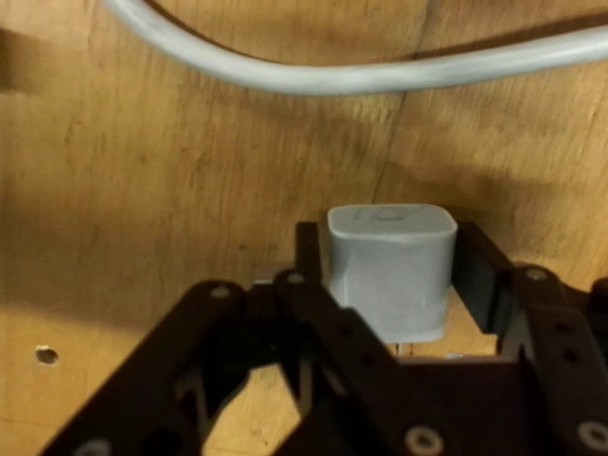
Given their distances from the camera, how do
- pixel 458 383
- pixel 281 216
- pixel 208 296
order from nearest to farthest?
pixel 458 383 < pixel 208 296 < pixel 281 216

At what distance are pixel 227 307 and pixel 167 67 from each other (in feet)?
0.274

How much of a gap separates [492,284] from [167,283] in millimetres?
116

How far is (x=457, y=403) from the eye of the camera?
83mm

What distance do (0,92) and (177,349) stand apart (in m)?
0.117

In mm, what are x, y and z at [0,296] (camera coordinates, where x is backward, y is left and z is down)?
(-184, 119, 27)

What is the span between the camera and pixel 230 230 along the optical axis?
0.169m

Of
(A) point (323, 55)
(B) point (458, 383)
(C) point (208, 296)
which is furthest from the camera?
(A) point (323, 55)

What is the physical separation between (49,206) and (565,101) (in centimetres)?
17.9

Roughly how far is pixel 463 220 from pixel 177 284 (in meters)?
0.109

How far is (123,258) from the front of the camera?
0.575 ft

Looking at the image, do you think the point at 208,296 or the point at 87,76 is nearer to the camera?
the point at 208,296

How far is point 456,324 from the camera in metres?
0.182

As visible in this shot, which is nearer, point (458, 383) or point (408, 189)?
point (458, 383)

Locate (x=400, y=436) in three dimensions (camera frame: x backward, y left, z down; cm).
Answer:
(-6.7, -1.4, 3.0)

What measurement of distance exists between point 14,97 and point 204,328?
0.111 m

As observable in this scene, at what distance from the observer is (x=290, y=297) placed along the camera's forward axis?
11.5 cm

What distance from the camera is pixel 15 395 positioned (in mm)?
203

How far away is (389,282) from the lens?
0.150 metres

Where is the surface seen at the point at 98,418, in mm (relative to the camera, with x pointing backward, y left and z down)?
(-79, 35, 32)

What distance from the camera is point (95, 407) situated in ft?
0.267

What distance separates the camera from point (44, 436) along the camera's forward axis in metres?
0.212

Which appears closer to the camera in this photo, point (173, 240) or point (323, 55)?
point (323, 55)
